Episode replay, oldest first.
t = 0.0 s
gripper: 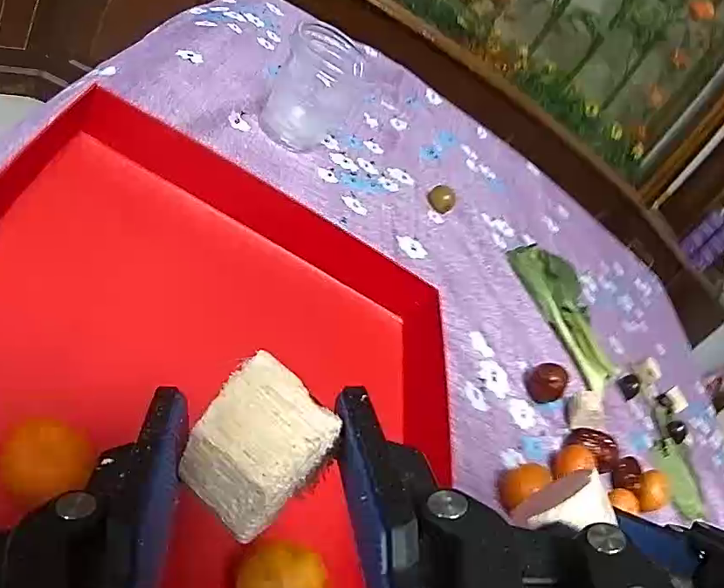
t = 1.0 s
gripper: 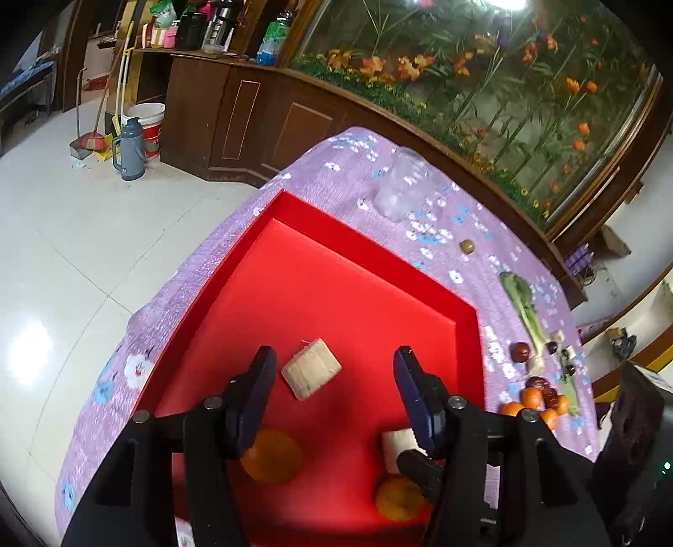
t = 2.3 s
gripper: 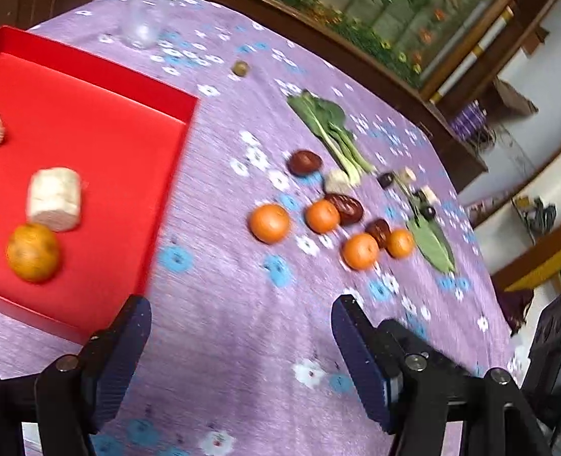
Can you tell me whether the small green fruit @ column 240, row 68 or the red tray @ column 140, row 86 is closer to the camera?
In the comparison between the small green fruit @ column 240, row 68 and the red tray @ column 140, row 86, the closer to the camera is the red tray.
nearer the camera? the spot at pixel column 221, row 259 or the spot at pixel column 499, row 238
Depth-wise, of the spot at pixel column 221, row 259 and the spot at pixel column 499, row 238, the nearer is the spot at pixel column 221, row 259.
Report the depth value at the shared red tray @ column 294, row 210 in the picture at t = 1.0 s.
The depth of the shared red tray @ column 294, row 210 in the picture at t = 1.0 s is 22 cm.
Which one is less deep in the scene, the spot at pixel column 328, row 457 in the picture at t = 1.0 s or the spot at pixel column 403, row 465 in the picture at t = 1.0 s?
In the depth comparison of the spot at pixel column 328, row 457 in the picture at t = 1.0 s and the spot at pixel column 403, row 465 in the picture at t = 1.0 s, the closer one is the spot at pixel column 403, row 465 in the picture at t = 1.0 s.
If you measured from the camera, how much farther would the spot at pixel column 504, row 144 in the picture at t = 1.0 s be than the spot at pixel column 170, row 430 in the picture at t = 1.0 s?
With the spot at pixel column 170, row 430 in the picture at t = 1.0 s set to zero depth, the spot at pixel column 504, row 144 in the picture at t = 1.0 s sits at 95 cm.
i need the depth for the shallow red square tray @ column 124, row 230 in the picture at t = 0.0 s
In camera coordinates, the shallow red square tray @ column 124, row 230 in the picture at t = 0.0 s has a depth of 24 cm.
